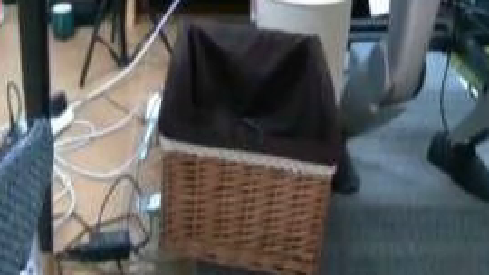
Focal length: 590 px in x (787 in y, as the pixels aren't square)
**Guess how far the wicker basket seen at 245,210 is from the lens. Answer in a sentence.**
The distance from the camera to the wicker basket seen at 245,210 comes out to 41.1 inches.

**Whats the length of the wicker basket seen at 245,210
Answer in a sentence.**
Physically, the wicker basket seen at 245,210 is about 11.3 inches in length.

